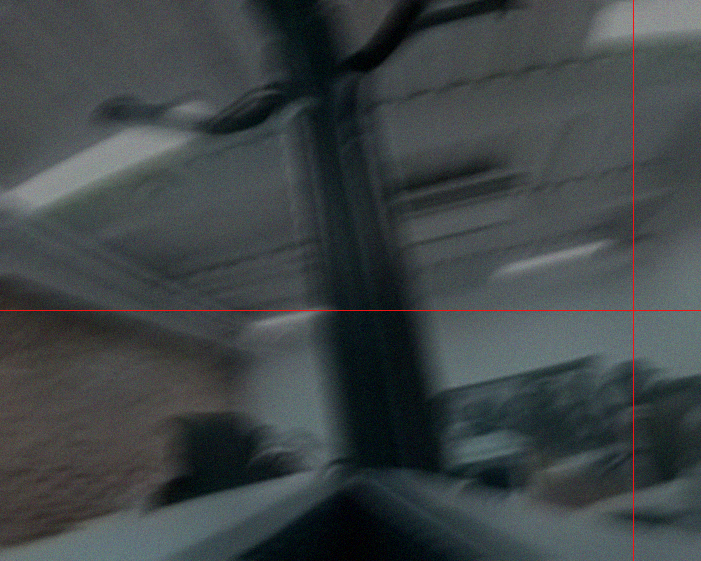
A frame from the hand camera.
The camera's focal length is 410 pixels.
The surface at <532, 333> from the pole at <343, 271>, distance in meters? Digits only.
5.66
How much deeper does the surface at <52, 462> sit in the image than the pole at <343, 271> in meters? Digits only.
2.32
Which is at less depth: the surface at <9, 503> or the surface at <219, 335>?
surface at <9, 503>
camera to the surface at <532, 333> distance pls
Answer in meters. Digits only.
5.23
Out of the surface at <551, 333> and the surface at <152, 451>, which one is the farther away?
surface at <551, 333>
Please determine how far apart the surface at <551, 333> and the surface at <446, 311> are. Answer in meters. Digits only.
1.47
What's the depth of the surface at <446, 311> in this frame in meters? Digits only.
5.48
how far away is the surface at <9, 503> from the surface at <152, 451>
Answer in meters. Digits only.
1.74
